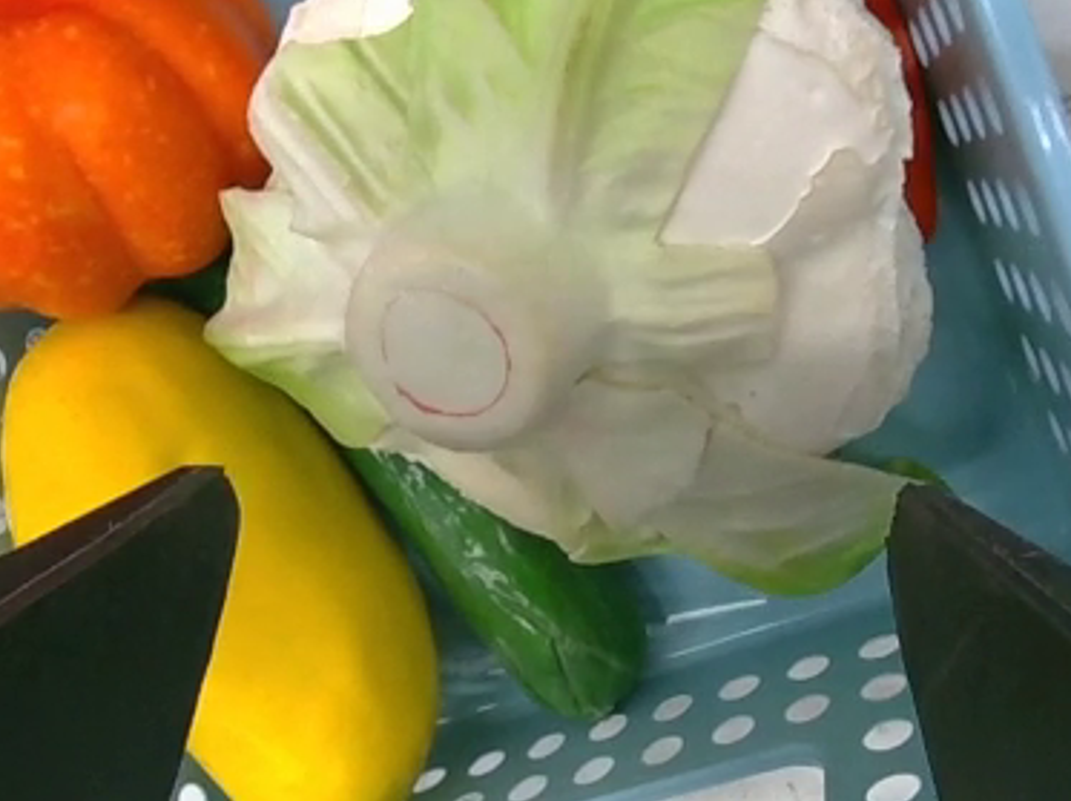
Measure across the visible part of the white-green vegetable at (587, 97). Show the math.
Actual span ~ 9.0 cm
Opposite edges: (279, 46), (908, 151)
Span in the image = sqrt((908 - 279)**2 + (151 - 46)**2) = 638 px
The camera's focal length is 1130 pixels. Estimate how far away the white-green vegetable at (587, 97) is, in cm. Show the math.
Distance from the camera = focal length * actual span / span in the image = 1130 * 9.0 / 638 = 15.9 cm
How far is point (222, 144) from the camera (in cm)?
19.4
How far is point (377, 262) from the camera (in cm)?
15.3
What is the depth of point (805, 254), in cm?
15.3
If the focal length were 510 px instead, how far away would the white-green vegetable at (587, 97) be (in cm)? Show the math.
Distance from the camera = focal length * actual span / span in the image = 510 * 9.0 / 638 = 7.2 cm
